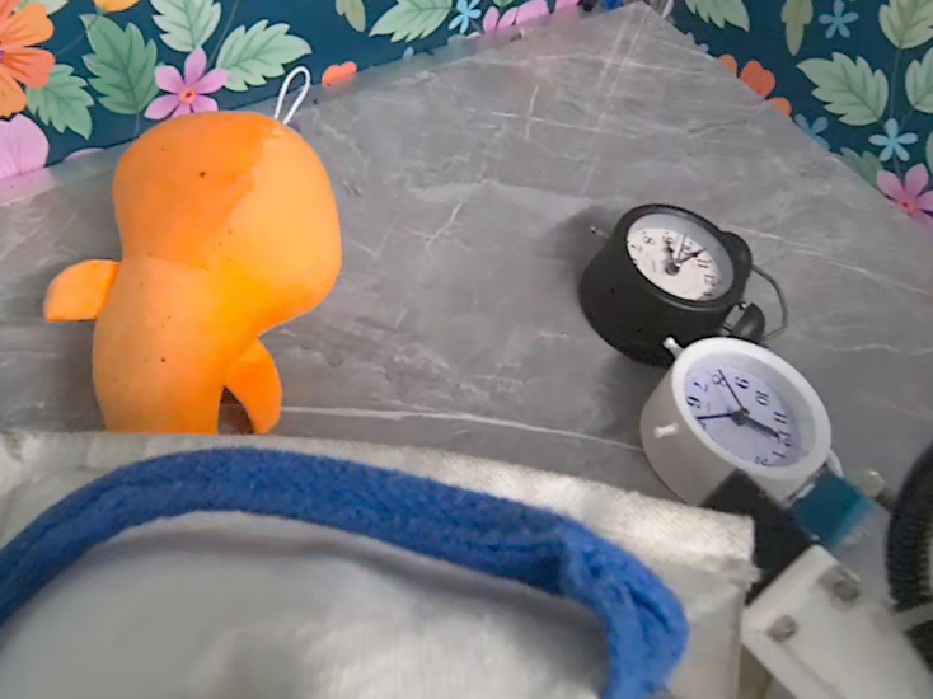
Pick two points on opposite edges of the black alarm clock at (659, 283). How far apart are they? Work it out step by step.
True size ≈ 10.1 cm
Endpoints: (581, 308), (748, 255)
Size in pixels = √((748 − 581)² + (308 − 255)²) = 175 px
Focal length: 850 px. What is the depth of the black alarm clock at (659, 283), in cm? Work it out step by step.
Depth = focal length × true size ÷ size in pixels = 850 × 10.1 ÷ 175 = 49.1 cm
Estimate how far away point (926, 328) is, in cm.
56.7
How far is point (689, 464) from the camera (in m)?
0.446
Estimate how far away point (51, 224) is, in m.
0.518
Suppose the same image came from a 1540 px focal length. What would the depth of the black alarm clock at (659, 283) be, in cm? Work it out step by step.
Depth = focal length × true size ÷ size in pixels = 1540 × 10.1 ÷ 175 = 88.9 cm
